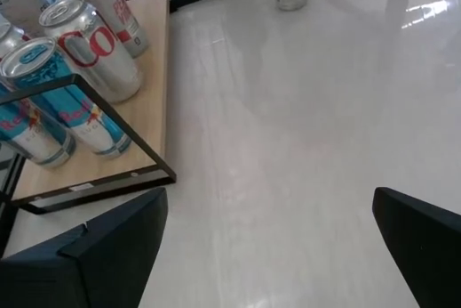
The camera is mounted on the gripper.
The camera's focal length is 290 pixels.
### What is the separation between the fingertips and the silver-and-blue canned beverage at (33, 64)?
My estimate: 24.9 cm.

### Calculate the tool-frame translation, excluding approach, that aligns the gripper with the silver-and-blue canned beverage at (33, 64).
Go 19.0 cm left and 4.1 cm up.

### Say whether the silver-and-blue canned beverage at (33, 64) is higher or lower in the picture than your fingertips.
In the picture, the silver-and-blue canned beverage at (33, 64) appears higher than the fingertips.

